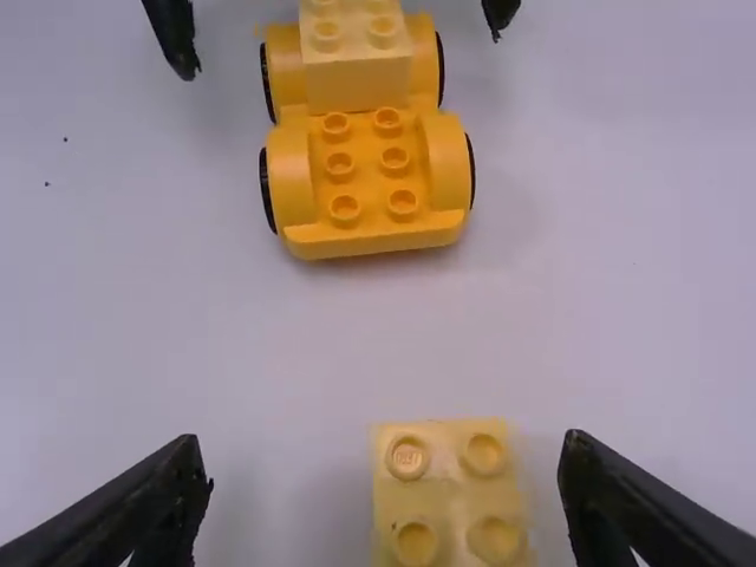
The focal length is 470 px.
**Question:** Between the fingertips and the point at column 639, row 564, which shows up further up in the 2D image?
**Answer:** The fingertips.

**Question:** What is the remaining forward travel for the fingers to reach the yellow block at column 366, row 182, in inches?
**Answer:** 2.5 inches.

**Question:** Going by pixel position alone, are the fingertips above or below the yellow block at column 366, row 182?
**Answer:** Below.

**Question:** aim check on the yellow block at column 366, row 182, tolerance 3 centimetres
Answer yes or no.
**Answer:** No.

